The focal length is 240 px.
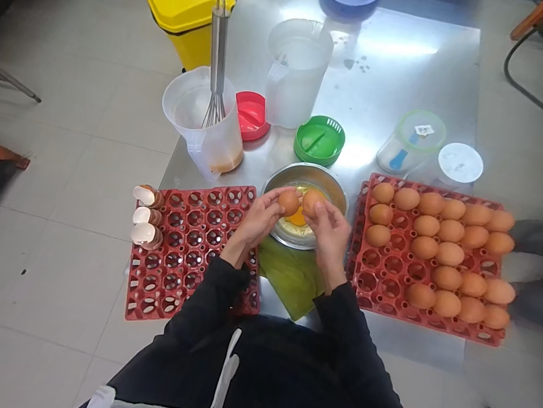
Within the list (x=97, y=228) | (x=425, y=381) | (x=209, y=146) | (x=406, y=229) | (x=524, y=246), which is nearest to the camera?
(x=209, y=146)

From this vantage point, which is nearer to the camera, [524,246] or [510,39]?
[524,246]

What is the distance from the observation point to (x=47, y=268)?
141.2 centimetres

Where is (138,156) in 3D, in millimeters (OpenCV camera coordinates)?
(-1043, -373, 1899)

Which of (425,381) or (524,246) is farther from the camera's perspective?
(425,381)

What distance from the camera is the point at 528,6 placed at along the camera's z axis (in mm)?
1708

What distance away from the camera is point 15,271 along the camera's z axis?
1304mm

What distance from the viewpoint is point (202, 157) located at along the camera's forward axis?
469 millimetres

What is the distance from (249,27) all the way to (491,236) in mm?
870

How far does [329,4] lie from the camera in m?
0.83

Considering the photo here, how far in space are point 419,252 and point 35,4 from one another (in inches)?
108.45

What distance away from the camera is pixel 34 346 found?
135.8 centimetres

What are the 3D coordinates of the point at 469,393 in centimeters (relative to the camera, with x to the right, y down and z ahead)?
(97.9, 93.6, 119.8)

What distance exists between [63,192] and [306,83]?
1.69m

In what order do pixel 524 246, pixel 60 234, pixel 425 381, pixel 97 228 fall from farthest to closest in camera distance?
pixel 97 228
pixel 60 234
pixel 425 381
pixel 524 246

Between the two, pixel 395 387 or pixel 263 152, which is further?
pixel 395 387

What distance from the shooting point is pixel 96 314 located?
1.58 metres

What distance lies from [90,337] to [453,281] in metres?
1.97

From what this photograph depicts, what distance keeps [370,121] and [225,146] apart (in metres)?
0.43

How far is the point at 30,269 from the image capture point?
52.98 inches

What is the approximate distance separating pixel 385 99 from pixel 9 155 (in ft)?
6.29

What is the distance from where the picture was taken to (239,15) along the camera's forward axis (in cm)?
80.2

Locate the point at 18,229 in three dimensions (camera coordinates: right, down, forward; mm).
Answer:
(-1402, 142, 1339)
